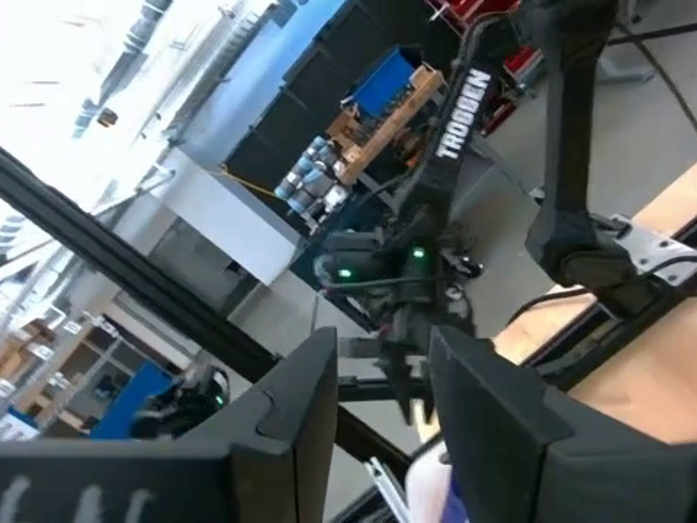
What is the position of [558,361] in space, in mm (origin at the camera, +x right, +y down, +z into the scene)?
(253, 120, 571)

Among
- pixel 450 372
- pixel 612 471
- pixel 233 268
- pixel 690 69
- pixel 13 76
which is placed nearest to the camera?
pixel 612 471

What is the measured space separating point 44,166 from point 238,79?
197.8 cm

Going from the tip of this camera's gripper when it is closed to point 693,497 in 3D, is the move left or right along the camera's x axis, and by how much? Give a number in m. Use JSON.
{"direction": "right", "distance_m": 0.019}

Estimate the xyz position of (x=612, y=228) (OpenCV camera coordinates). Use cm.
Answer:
(35.6, -4.4, 64.1)

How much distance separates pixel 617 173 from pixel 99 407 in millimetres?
3588

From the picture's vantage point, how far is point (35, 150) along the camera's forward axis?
372.8 cm

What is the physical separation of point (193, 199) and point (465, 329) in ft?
16.72

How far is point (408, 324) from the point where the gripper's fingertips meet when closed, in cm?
41.4

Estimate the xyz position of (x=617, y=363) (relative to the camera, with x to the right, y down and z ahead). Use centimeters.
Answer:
(30.6, 11.7, 53.8)

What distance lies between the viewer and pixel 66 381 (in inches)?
127.24

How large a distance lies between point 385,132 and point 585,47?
2.01 metres

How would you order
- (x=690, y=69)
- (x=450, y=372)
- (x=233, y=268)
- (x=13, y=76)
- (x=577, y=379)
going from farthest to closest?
(x=233, y=268) → (x=13, y=76) → (x=690, y=69) → (x=577, y=379) → (x=450, y=372)

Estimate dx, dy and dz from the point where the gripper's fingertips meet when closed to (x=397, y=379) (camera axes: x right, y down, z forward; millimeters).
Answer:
(46, 112, 413)

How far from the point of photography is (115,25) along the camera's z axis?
3.23 meters

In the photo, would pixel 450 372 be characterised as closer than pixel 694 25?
Yes

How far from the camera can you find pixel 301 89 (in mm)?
4144

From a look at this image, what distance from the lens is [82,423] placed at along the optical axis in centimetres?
318.9

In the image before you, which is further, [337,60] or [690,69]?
[337,60]

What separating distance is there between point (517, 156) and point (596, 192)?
3.450 ft

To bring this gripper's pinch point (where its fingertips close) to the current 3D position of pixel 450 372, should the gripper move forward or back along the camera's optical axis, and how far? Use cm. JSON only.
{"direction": "back", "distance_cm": 2.0}

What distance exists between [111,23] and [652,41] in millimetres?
3542

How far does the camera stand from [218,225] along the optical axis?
5.21 metres

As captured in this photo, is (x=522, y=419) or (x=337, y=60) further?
(x=337, y=60)

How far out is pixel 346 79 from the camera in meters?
4.06

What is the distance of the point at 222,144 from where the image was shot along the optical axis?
491.5 centimetres

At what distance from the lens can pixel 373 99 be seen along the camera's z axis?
280.2 centimetres
